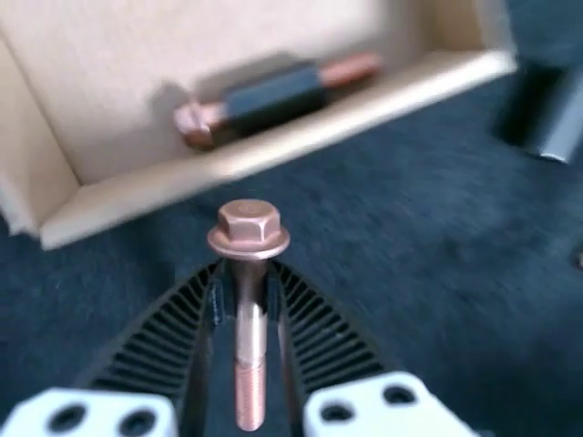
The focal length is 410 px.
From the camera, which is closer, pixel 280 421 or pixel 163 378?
pixel 163 378

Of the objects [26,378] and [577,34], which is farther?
[26,378]

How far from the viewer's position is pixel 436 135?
14.8cm

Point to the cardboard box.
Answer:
(273, 155)

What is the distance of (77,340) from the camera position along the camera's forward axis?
16.6 centimetres

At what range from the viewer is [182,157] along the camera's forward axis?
0.151 m

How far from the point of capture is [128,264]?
0.516 feet

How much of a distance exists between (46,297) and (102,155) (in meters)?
0.061

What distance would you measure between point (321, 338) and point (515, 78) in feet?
0.385

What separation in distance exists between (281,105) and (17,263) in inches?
4.56

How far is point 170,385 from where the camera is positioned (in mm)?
82

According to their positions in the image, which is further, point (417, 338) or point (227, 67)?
point (417, 338)

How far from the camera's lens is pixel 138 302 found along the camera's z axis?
163 mm

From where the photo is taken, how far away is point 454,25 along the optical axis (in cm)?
13.8

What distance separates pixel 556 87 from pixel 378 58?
2.52 inches

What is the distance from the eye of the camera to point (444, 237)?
0.531 feet

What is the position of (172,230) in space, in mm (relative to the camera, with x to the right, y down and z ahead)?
(-41, 6, 155)

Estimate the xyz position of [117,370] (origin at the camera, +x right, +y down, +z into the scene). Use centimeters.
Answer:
(-3.3, 3.2, 8.4)
